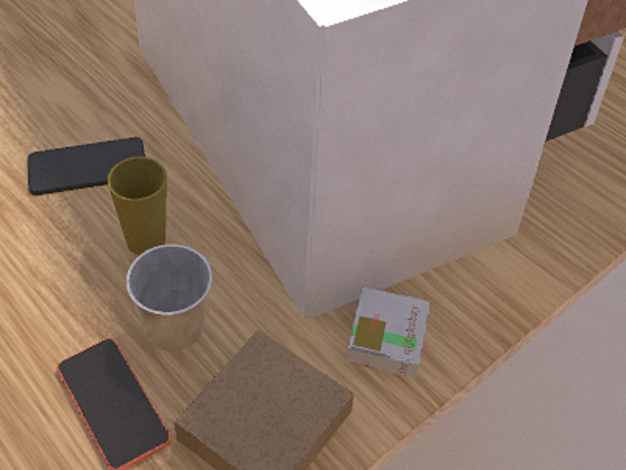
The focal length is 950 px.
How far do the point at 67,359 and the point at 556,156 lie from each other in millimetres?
661

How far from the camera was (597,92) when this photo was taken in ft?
3.387

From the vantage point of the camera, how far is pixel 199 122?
3.897 ft

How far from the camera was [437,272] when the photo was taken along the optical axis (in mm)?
1118

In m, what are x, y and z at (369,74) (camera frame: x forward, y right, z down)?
(0.815, 0.048, -0.139)

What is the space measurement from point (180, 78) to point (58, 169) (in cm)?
19.4

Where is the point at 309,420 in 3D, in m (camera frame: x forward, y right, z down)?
(0.950, -0.004, 0.180)

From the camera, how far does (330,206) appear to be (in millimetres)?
932

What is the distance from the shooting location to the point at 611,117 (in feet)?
4.238

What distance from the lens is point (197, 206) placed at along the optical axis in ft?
3.822

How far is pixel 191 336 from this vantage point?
1.019 metres

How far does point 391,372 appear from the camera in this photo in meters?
1.032

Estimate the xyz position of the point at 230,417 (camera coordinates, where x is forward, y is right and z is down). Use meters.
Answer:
(0.948, -0.082, 0.178)

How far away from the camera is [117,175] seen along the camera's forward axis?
1.060 meters
